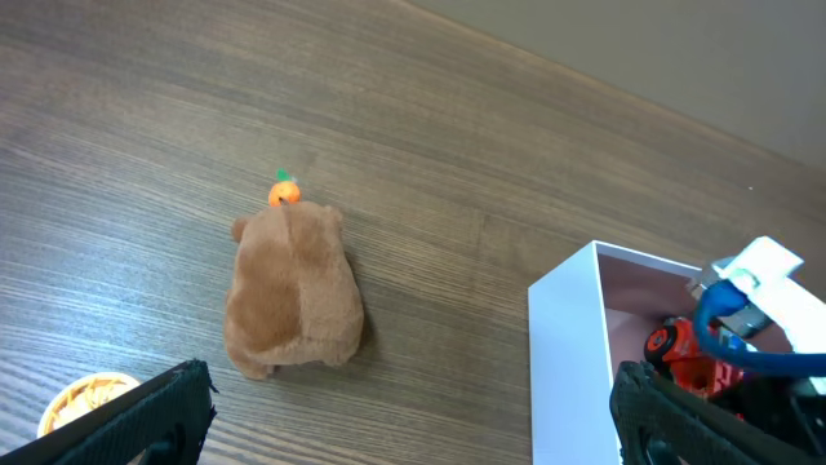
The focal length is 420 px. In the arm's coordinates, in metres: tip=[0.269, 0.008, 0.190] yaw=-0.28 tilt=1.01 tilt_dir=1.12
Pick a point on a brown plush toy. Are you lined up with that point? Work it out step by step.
Brown plush toy: pixel (293, 320)
Where the gripper would land if lowered straight down: (325, 444)
Error right in the image ≈ -0.031 m
Error up in the image ≈ 0.054 m
Image right, in the arm's axes = (cos(yaw), sin(yaw)) = (cos(-0.28), sin(-0.28)) = (0.961, -0.276)
Image up, in the arm's axes = (-sin(yaw), cos(yaw)) = (0.276, 0.961)
Move = error right × image right + error up × image up = -0.031 × (0.961, -0.276) + 0.054 × (0.276, 0.961) = (-0.015, 0.060) m
New position = tip + move = (0.269, 0.008) + (-0.015, 0.060) = (0.254, 0.068) m
Length of the move = √((-0.015)² + 0.060²) = 0.062 m
Lined up (within 0.02 m)? 0.062 ≥ 0.02, so no
